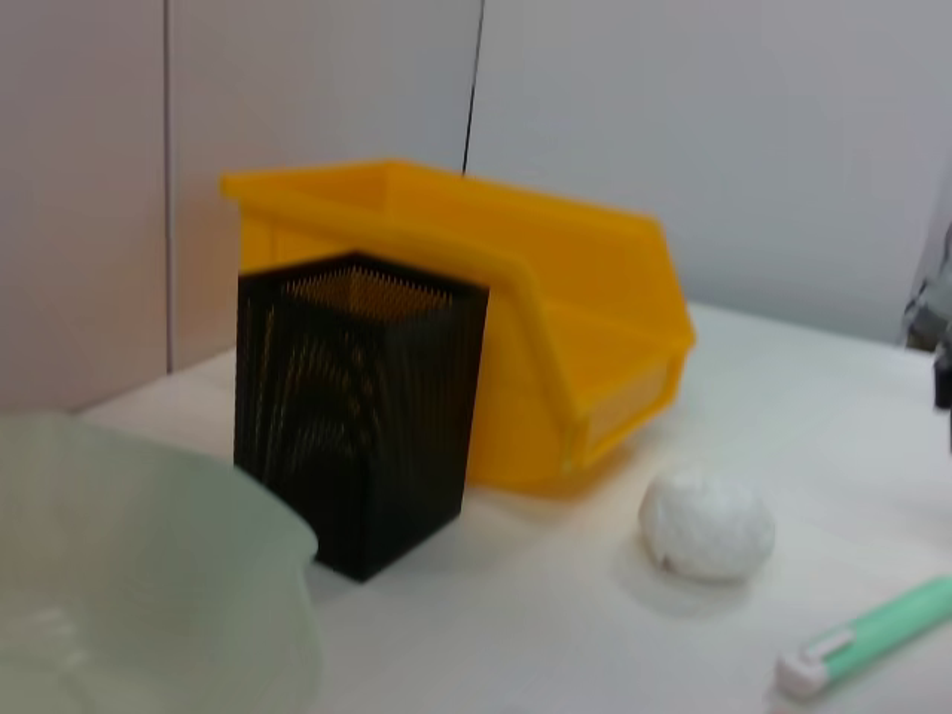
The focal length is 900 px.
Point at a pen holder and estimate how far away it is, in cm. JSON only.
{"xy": [357, 409], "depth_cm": 32.8}
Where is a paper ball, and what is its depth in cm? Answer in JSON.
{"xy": [705, 524], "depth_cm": 36.2}
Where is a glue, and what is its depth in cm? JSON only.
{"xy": [869, 641], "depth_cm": 33.4}
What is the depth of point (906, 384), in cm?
62.9
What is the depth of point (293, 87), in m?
0.553
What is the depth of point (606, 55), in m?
0.764
